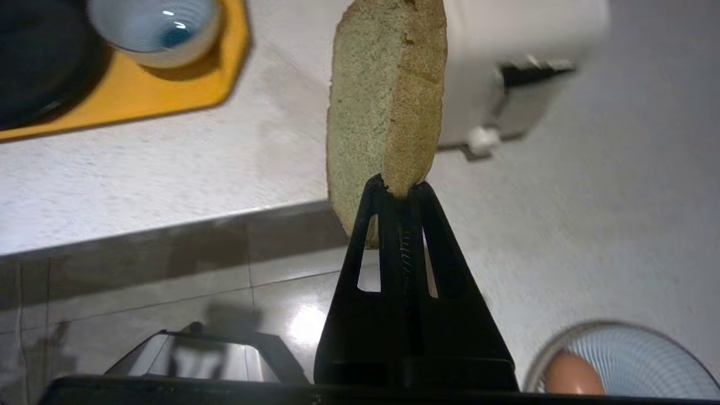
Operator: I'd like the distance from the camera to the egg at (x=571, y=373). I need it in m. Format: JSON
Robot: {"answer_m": 0.284}
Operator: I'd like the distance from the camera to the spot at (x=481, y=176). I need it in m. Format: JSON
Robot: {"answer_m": 0.378}
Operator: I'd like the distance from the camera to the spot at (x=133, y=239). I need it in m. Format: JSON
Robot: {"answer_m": 0.355}
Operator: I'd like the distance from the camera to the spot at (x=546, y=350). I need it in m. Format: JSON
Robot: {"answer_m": 0.329}
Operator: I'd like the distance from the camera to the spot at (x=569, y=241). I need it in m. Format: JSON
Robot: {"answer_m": 0.359}
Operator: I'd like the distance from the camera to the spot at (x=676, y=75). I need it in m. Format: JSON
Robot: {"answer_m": 0.442}
